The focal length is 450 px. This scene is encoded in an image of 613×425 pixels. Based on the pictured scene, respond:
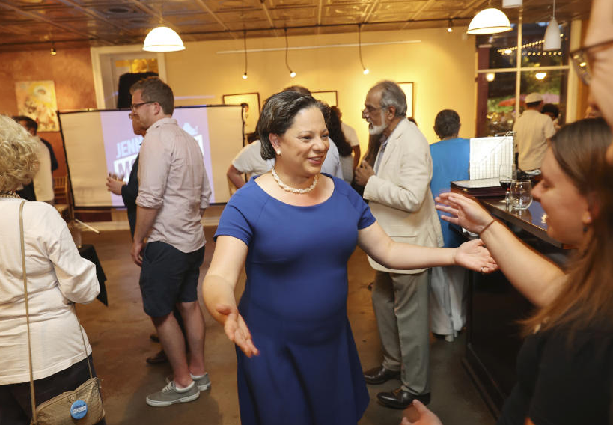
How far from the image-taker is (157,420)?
2755mm

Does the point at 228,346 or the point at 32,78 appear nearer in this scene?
the point at 228,346

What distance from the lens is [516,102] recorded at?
839 cm

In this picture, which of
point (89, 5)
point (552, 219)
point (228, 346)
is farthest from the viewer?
point (89, 5)

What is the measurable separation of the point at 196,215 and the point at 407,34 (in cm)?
697

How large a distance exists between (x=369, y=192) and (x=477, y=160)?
1.30 m

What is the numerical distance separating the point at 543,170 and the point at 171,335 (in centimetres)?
242

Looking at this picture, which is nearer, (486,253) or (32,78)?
(486,253)

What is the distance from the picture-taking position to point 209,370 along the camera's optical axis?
3.28 meters

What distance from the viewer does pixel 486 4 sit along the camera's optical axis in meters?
7.01

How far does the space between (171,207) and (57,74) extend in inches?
296

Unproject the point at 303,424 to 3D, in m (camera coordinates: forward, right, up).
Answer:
(1.61, -0.01, -0.76)

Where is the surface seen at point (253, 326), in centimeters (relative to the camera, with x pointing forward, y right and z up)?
(161, -19, -41)

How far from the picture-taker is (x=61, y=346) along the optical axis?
1.70m

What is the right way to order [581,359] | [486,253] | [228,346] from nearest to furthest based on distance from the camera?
[581,359] < [486,253] < [228,346]

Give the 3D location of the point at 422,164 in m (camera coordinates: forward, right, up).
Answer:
(2.48, 0.65, 0.27)

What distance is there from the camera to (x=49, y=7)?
6091 mm

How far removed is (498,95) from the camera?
8435 millimetres

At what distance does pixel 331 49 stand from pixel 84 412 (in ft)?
26.2

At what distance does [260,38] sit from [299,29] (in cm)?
81

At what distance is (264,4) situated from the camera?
21.3 feet

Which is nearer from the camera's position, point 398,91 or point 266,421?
point 266,421

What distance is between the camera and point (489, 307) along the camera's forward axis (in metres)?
2.77
